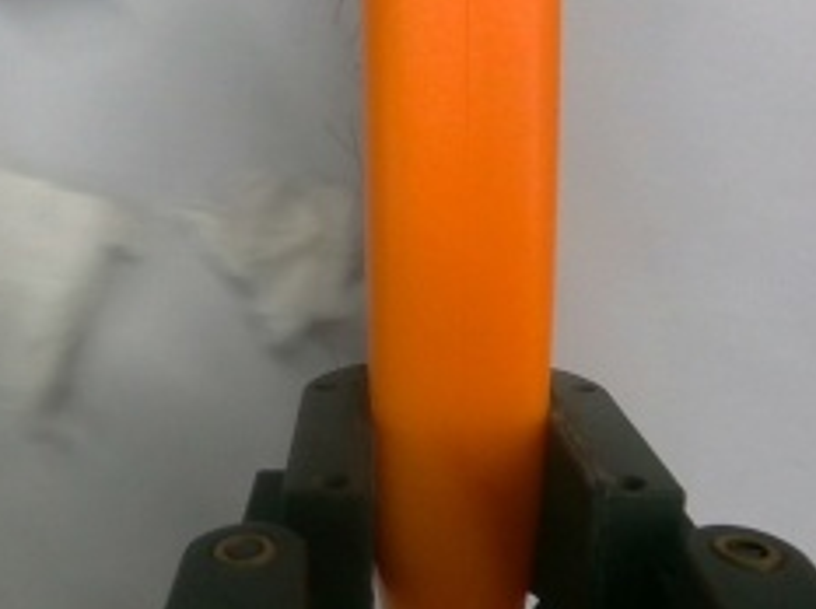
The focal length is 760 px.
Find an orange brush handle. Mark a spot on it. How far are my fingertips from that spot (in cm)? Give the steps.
Where the fingertips would meet: pixel (440, 432), depth ≈ 11.2 cm
Orange brush handle: pixel (460, 22), depth ≈ 7.9 cm
Forward = object depth - fingertip depth = 7.9 - 11.2 = -3.3 cm
Right of the fingertips ≈ 0.0 cm
Down from the fingertips ≈ -4.5 cm
Straight-line distance = √(forward² + right² + down²) = √((-3.3)² + 0.0² + (-4.5)²) = 5.6 cm
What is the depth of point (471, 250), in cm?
8.4
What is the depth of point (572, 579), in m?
0.081
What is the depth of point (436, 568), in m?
0.093
